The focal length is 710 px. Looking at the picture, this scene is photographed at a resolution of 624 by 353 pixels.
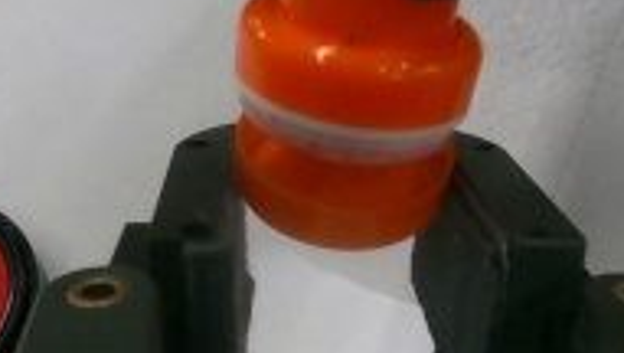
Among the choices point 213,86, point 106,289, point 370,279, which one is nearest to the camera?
point 106,289

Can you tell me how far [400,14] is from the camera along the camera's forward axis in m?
0.078

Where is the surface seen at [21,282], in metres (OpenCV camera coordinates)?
(-0.072, 0.026, 0.171)

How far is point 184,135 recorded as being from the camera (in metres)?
0.218

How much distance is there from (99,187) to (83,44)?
2.52 inches

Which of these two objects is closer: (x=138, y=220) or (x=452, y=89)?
(x=452, y=89)

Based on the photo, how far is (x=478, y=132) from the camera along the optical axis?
8.52 inches

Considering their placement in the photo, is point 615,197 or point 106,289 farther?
point 615,197

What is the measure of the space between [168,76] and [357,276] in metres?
0.096

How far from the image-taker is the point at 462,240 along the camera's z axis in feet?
0.301

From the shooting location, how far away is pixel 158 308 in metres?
0.073

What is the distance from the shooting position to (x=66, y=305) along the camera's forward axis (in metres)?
0.072

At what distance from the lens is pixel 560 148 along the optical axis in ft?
0.696

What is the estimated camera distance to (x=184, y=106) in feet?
0.741

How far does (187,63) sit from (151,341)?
0.180 metres

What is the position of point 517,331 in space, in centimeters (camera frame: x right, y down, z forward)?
(2.4, 1.8, 8.3)

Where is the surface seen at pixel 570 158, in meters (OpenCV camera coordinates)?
(0.074, -0.005, 0.210)

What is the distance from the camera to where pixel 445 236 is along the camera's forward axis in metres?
0.098

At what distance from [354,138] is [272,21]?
16 mm

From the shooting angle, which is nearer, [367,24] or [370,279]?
[367,24]

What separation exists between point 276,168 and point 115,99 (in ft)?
0.505

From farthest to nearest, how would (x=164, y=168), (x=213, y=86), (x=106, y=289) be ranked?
(x=213, y=86)
(x=164, y=168)
(x=106, y=289)
